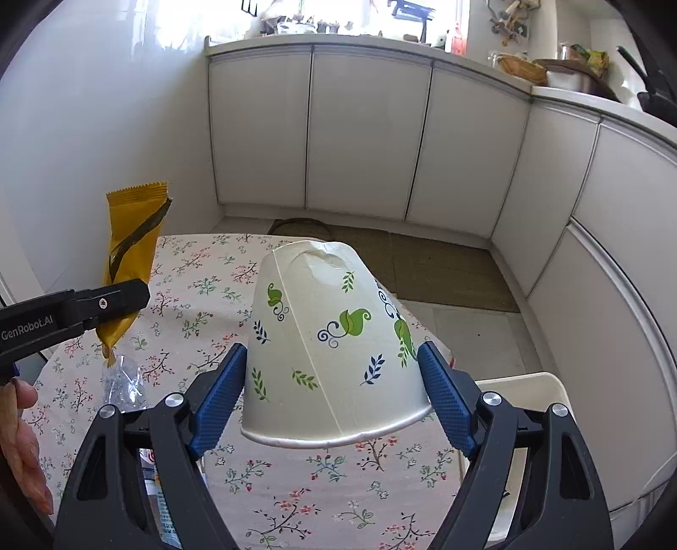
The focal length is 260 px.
If I'm looking through this camera, how far away is the paper cup @ (x=334, y=351)?
Answer:
Its depth is about 8.8 centimeters.
Estimate how far from the lens the point at (x=482, y=339) is.
Answer:
67.3 centimeters, roughly.
Which one's nearer, the point at (x=260, y=212) or the point at (x=427, y=104)?
Answer:
Pretty sure it's the point at (x=427, y=104).
Is it the point at (x=364, y=177) or the point at (x=374, y=373) that's closer to the camera?
Answer:
The point at (x=374, y=373) is nearer.
In this image, which is closer: the point at (x=542, y=188) or the point at (x=454, y=279)?
Answer:
the point at (x=542, y=188)
How far are the paper cup @ (x=334, y=351) and the point at (x=482, y=339) from each other?
Answer:
My estimate is 75.2 centimeters.
The point at (x=454, y=279) and the point at (x=542, y=188): distance?
Answer:
Close to 46.7 centimeters.
